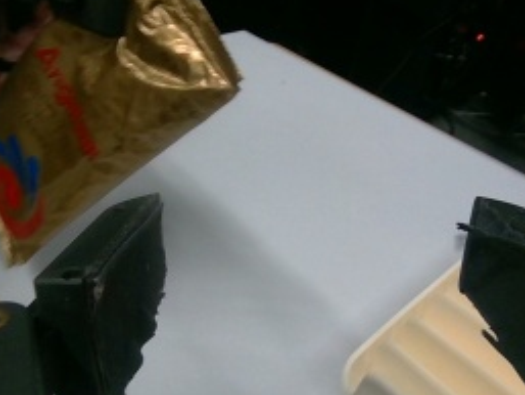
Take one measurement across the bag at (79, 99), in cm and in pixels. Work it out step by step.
Real size ~ 8.4 cm
Endpoints: (35, 44), (134, 169)
Apparent size = sqrt((134 - 35)**2 + (169 - 44)**2) = 159 px
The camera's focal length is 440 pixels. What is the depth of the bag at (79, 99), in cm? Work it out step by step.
Distance = focal length * real size / apparent size = 440 * 8.4 / 159 = 23.2 cm
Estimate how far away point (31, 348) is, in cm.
5.8
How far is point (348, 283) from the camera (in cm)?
34.9
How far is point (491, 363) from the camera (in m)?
0.24
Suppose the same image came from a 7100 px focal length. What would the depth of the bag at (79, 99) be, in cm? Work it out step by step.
Distance = focal length * real size / apparent size = 7100 * 8.4 / 159 = 375.1 cm
